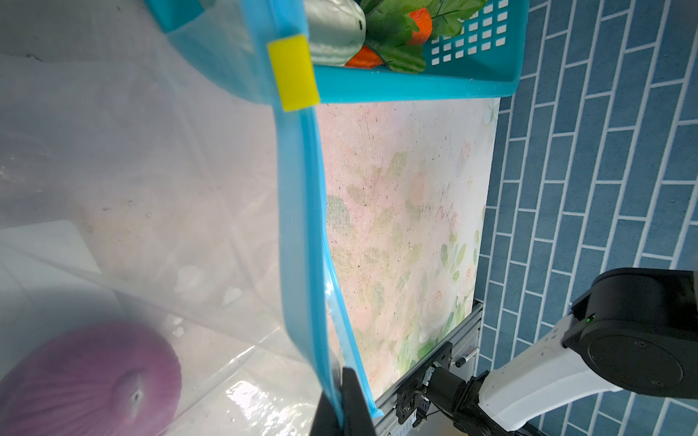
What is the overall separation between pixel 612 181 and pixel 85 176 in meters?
0.77

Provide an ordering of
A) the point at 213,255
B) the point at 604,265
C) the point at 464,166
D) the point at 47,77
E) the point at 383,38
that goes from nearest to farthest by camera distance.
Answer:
the point at 47,77, the point at 213,255, the point at 383,38, the point at 464,166, the point at 604,265

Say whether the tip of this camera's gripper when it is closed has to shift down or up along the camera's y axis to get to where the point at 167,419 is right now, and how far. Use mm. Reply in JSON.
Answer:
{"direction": "down", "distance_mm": 75}

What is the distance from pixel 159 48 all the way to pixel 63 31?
0.127 feet

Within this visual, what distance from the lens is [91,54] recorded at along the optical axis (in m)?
0.13

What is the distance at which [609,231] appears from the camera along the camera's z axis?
1.627 feet

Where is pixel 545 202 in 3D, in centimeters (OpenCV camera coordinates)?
(47.6, -7.7, 56.3)

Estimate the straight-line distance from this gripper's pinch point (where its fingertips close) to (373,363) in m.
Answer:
0.30

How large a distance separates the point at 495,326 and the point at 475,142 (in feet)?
1.58

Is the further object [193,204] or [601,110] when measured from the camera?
[601,110]

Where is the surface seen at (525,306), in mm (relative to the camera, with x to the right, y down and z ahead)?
(474, 162, 622)

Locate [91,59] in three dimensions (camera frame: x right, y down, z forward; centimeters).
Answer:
(-13.0, -8.8, 12.9)

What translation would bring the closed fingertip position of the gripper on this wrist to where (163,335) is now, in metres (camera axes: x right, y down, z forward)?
(-0.123, 0.013, 0.077)

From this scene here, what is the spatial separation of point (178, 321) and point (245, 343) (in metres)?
0.06

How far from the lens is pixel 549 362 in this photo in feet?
0.94

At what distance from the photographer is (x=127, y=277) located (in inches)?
6.02

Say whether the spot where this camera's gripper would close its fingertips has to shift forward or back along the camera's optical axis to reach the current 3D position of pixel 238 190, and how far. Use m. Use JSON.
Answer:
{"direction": "forward", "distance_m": 0.095}

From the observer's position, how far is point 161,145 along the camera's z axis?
0.15 m

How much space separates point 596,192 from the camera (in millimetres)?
501

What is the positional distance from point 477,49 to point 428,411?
0.59m

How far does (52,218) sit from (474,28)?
1.287ft

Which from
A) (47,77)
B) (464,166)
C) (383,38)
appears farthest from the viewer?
(464,166)

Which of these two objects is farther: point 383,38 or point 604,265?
point 604,265

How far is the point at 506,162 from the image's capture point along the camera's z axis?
60.8cm

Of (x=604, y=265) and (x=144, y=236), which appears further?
(x=604, y=265)

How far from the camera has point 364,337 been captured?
333 millimetres

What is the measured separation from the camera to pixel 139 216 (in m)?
0.15
